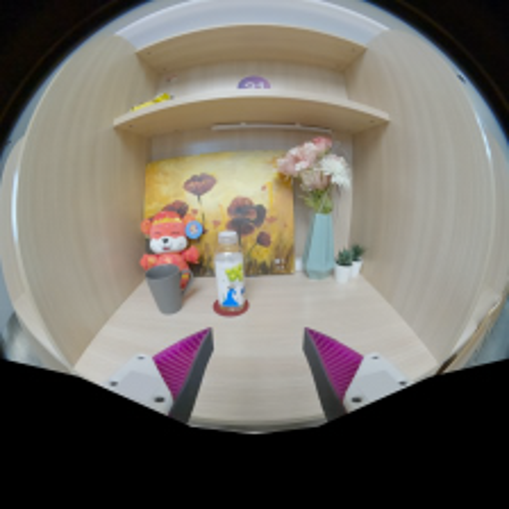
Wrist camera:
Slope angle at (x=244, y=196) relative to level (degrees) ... 78
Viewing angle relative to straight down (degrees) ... 70
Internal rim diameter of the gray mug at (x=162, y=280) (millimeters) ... 81
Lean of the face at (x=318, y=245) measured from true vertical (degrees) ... 8
